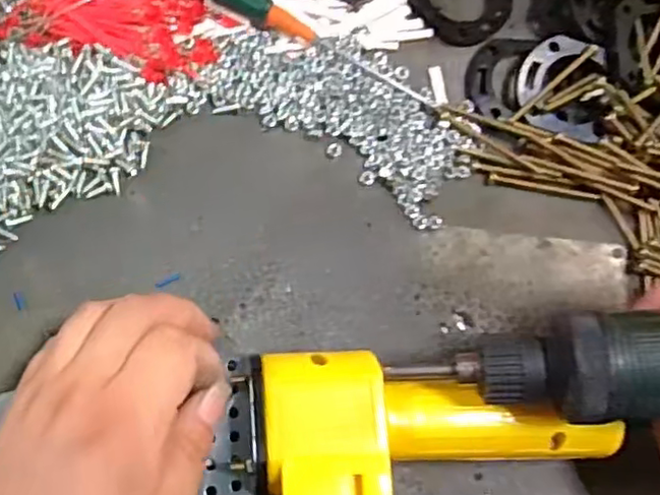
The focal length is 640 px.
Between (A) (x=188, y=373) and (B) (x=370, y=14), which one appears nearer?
(A) (x=188, y=373)

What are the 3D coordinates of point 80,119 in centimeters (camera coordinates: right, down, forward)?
(-12.3, -6.3, 30.4)

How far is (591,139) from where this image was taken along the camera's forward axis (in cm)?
36.4

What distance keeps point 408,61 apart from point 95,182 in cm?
17.7

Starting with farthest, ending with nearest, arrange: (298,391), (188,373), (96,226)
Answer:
(96,226), (298,391), (188,373)

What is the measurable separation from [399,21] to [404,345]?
6.83 inches

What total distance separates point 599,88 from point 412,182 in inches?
4.28

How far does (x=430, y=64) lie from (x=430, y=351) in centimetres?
15.5

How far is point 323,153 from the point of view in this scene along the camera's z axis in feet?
1.113

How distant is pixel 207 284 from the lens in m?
0.305

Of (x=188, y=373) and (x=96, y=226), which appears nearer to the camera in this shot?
(x=188, y=373)

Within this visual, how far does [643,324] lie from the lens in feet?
0.842

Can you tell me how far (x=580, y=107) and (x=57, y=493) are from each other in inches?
12.74

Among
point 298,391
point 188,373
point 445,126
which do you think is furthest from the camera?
point 445,126

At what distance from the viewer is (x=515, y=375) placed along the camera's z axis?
0.248 m

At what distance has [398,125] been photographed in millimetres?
350

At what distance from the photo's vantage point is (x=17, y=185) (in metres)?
0.291

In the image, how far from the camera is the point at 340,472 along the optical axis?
24.5 cm

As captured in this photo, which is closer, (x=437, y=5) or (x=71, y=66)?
(x=71, y=66)

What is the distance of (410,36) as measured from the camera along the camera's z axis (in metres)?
0.366

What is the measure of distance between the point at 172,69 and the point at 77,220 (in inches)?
3.64

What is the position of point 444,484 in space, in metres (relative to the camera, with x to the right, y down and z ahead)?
(0.051, 0.110, 0.300)

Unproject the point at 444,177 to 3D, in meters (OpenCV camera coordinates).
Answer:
(0.055, -0.034, 0.347)
